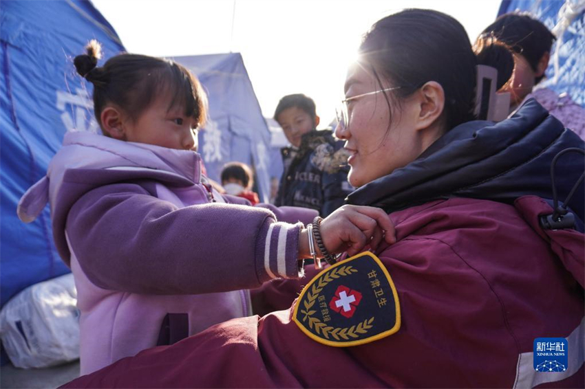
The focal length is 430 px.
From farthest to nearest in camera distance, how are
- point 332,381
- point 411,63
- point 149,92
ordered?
point 149,92
point 411,63
point 332,381

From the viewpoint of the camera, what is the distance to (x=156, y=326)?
1178 mm

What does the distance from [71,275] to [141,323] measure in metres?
3.03

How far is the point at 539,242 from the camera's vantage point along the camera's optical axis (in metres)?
0.88

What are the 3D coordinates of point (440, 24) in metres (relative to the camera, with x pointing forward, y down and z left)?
(1.19, -0.47, -0.41)

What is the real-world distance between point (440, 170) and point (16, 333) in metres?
3.47

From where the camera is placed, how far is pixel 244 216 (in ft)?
3.34

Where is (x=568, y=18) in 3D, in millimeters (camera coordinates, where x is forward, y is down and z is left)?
(3176, -1308, -2050)

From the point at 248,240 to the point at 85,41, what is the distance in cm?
369

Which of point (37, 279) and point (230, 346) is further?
point (37, 279)

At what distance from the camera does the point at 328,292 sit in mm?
859

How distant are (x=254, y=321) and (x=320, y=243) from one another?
0.23m

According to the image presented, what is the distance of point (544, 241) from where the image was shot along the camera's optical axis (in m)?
0.90

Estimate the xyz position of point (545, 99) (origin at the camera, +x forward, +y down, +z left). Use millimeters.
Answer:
(2281, -506, -1351)

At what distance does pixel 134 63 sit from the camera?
62.8 inches

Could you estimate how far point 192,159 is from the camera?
1431 mm

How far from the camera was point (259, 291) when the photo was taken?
1549 mm

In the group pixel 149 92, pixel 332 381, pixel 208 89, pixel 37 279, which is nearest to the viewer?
pixel 332 381

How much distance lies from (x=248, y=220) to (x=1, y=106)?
337cm

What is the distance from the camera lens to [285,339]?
0.86 metres

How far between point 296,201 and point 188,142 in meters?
1.88

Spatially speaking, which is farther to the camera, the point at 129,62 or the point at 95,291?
the point at 129,62
